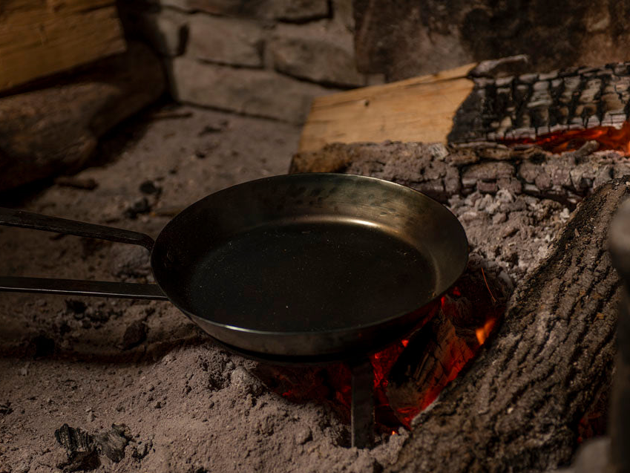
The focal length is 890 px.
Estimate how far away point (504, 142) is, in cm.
100.9
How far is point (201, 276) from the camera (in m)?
0.859
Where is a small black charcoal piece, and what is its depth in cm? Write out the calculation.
Location: (78, 448)
Endpoints: (62, 425), (90, 469)
Size in pixels = sqrt((90 - 62)**2 + (469 - 425)**2) = 52 px
True size ~ 4.8 cm
Distance from the camera = focal length * true size / size in pixels = 890 * 4.8 / 52 = 82.2 cm
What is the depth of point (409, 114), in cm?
110.7
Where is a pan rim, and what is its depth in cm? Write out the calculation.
Location: (332, 330)
Endpoints: (152, 268), (467, 250)
Size in pixels = sqrt((467 - 152)**2 + (268 - 250)**2) = 316 px
True size ~ 24.6 cm
Distance from the camera = focal length * true size / size in pixels = 890 * 24.6 / 316 = 69.3 cm
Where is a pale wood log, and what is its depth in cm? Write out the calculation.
Location: (388, 111)
Endpoints: (303, 131), (470, 91)
Size in pixels = sqrt((470 - 303)**2 + (131 - 91)**2) = 172 px
True size ~ 21.8 cm
Distance from the camera = focal length * true size / size in pixels = 890 * 21.8 / 172 = 112.8 cm
